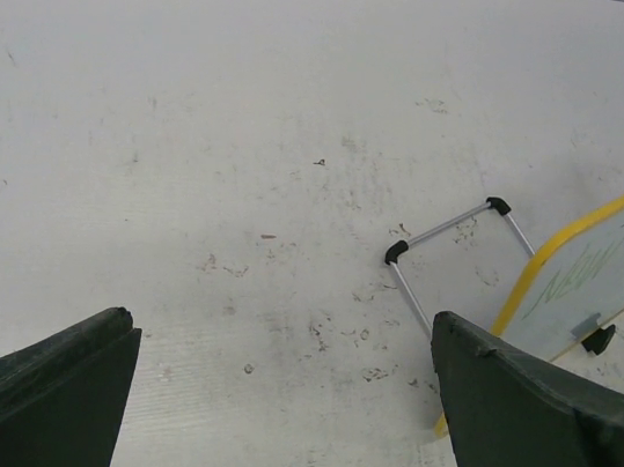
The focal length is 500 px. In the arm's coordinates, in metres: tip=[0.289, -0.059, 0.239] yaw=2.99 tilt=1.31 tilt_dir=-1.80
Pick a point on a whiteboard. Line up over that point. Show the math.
Whiteboard: pixel (609, 257)
Spot straight below the gripper: (198, 411)
Offset right in the image ≈ 0.216 m
Offset up in the image ≈ 0.080 m
Image right, in the arm's axes = (cos(yaw), sin(yaw)) = (cos(2.99), sin(2.99)) = (-0.989, 0.151)
Image up, in the arm's axes = (-sin(yaw), cos(yaw)) = (-0.151, -0.989)
Move = offset right * image right + offset up * image up = 0.216 * (-0.989, 0.151) + 0.080 * (-0.151, -0.989) = (-0.226, -0.047) m
New position = tip + move = (0.289, -0.059) + (-0.226, -0.047) = (0.063, -0.106) m
Distance to move = sqrt((-0.226)^2 + (-0.047)^2) = 0.231 m
Lined up before moving (within 0.02 m)? 0.231 >= 0.02, so no
